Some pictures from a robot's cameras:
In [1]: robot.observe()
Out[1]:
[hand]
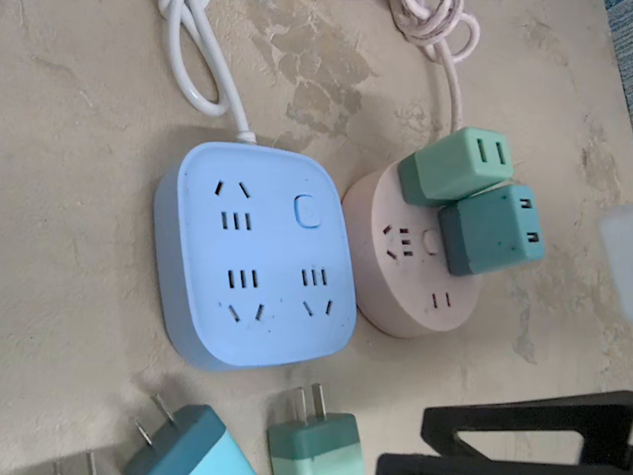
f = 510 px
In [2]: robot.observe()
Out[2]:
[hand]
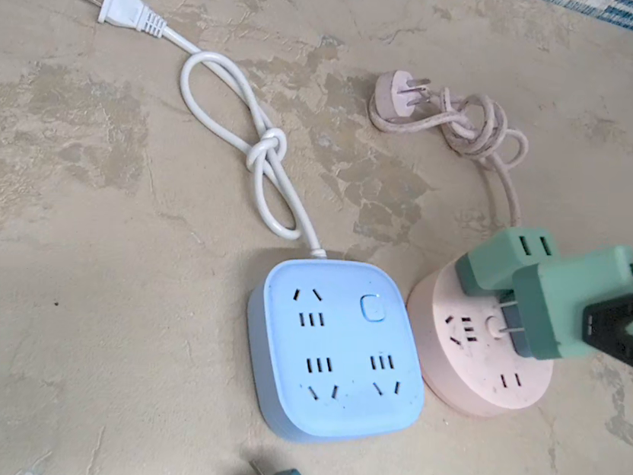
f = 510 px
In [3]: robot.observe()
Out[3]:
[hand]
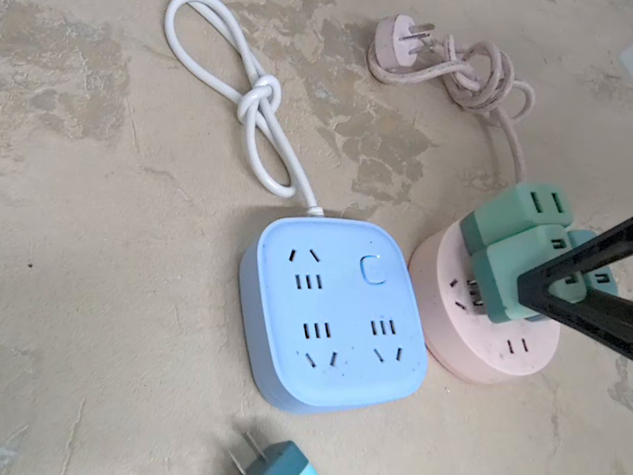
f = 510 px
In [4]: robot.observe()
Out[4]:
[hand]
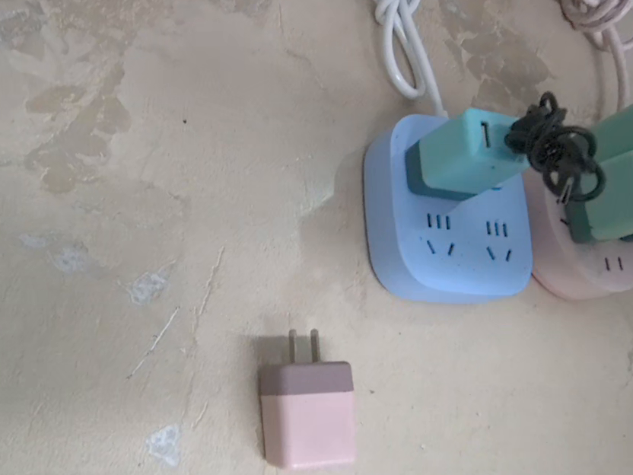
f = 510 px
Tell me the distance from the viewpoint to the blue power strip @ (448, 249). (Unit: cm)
29.7 centimetres
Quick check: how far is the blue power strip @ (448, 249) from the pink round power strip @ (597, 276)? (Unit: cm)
11.9 centimetres
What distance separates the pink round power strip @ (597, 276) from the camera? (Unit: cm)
35.3 centimetres
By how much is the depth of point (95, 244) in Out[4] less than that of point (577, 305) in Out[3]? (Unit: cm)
3.8 centimetres
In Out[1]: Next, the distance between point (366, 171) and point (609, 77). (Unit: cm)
46.8 centimetres
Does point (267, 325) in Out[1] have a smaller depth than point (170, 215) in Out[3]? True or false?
True
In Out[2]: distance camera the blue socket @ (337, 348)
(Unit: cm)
29.1 centimetres
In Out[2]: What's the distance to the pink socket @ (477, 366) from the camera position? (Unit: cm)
33.8 centimetres
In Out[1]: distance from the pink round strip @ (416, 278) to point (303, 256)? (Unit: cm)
8.3 centimetres
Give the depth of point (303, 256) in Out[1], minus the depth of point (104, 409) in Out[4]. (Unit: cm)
3.9 centimetres
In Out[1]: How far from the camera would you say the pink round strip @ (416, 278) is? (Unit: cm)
30.5 centimetres
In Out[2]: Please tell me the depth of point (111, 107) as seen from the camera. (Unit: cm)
32.6 centimetres
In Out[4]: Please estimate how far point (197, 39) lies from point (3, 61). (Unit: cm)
10.2 centimetres
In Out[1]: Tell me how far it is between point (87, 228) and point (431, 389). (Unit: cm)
23.3 centimetres
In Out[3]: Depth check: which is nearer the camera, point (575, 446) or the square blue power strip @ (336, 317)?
The square blue power strip @ (336, 317)
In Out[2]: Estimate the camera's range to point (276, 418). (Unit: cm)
27.1 centimetres
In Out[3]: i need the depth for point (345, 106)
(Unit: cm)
38.6 centimetres
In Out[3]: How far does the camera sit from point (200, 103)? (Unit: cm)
32.2 centimetres
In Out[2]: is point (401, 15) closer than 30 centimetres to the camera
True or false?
False
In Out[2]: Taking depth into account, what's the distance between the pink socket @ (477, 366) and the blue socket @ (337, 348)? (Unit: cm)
10.3 centimetres
